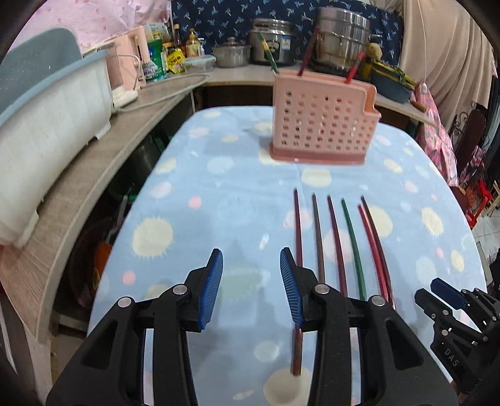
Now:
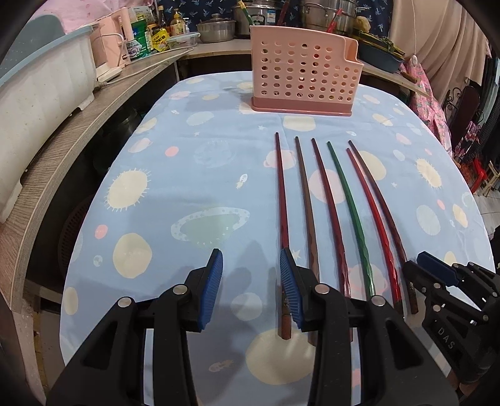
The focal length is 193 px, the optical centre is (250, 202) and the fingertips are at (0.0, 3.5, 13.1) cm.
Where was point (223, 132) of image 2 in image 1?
[244, 185]
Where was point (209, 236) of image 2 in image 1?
[235, 293]
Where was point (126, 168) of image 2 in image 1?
[149, 214]
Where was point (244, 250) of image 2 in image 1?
[264, 306]
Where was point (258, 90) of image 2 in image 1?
[278, 140]
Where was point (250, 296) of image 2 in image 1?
[266, 340]
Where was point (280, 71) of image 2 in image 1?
[301, 122]
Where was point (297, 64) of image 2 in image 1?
[318, 117]
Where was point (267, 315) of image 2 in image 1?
[282, 359]
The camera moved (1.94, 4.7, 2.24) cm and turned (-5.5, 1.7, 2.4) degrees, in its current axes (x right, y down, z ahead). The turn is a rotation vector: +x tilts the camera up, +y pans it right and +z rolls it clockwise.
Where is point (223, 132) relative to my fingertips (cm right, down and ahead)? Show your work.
Match in image 1: (244, 185)
Lens distortion: too large to triangulate
Estimated depth ~ 25.9 cm
Right of the camera ~ -3.9 cm
Down from the camera ~ -9.9 cm
Offset = (right, down, depth) - fingertips = (-3.9, -9.9, 25.9) - (0.0, 3.5, 13.1) = (-3.9, -13.4, 12.8) cm
Between the fingers? no
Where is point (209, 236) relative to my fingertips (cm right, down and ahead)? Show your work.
Match in image 1: (235, 293)
Lens distortion: too large to triangulate
Estimated depth ~ 17.1 cm
Right of the camera = (x - centre x) * depth / focal length = (209 - 250) * 17.1 / 193 = -3.6 cm
Down from the camera = (y - centre y) * depth / focal length = (236 - 202) * 17.1 / 193 = 3.0 cm
Offset = (right, down, depth) - fingertips = (-3.6, 3.0, 17.1) - (0.0, 3.5, 13.1) = (-3.6, -0.5, 4.0) cm
Between the fingers? no
